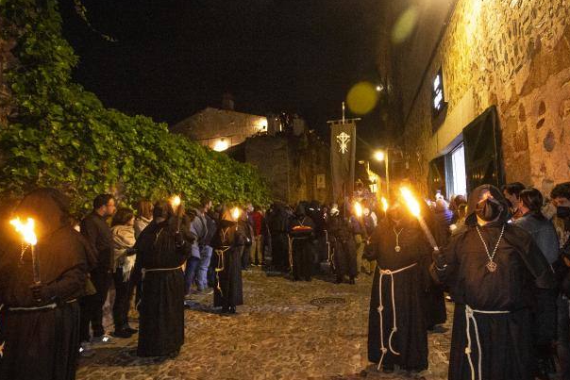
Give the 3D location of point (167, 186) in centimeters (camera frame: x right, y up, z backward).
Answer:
(-286, 10, -897)

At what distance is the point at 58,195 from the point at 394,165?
15.5 metres

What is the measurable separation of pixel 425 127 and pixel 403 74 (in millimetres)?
5042

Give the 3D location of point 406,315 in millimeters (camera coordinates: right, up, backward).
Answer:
(1511, -1552, -4296)

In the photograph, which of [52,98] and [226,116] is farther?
[226,116]

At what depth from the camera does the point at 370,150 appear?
24135mm

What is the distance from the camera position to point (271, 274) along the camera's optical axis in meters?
11.4

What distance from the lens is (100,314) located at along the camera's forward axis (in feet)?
18.6

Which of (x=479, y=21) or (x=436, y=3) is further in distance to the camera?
(x=436, y=3)

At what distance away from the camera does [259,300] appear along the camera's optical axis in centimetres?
802

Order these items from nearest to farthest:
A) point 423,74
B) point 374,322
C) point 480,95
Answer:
point 374,322, point 480,95, point 423,74

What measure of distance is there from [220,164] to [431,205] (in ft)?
26.2

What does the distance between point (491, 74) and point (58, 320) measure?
22.2 ft

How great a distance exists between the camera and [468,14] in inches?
263

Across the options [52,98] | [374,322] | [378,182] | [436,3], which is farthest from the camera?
[378,182]

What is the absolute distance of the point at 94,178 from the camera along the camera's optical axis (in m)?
6.14

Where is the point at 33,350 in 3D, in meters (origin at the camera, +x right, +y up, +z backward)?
(-1.96, -1.26, -2.95)

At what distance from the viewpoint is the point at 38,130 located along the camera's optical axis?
505cm

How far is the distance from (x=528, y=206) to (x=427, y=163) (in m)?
8.55

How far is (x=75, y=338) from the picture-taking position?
3326mm

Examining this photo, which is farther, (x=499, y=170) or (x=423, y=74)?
(x=423, y=74)

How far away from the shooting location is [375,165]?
24.9 m

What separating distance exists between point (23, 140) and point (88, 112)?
49.7 inches
